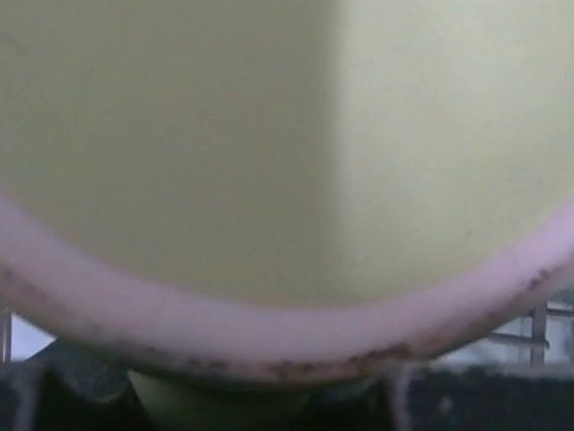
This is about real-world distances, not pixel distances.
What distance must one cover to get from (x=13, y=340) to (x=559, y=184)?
9.62 inches

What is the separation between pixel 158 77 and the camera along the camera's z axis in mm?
55

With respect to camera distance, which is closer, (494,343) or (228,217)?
(228,217)

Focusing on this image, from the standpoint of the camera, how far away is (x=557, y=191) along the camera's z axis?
5.8 cm

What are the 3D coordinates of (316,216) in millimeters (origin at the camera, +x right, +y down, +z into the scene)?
(2, 0, 56)

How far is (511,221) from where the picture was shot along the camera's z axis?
58 mm

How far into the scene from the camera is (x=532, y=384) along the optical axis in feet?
0.115

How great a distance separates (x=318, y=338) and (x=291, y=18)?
0.087ft

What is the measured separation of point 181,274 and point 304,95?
0.059ft

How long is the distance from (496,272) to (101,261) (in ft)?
0.106

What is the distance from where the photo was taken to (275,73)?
0.056m

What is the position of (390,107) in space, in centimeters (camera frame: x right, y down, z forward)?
(0.9, -0.9, 5.7)

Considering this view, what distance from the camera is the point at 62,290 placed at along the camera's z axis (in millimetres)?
53

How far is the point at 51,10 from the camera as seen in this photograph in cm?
5.4

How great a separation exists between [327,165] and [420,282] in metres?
0.012

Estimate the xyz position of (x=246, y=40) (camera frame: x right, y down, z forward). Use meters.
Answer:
(-0.003, -0.015, 0.055)

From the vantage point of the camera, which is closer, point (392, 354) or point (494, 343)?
point (392, 354)

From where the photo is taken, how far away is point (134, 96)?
0.055 metres

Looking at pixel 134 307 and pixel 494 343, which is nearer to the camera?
pixel 134 307

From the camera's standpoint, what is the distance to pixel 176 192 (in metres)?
0.055
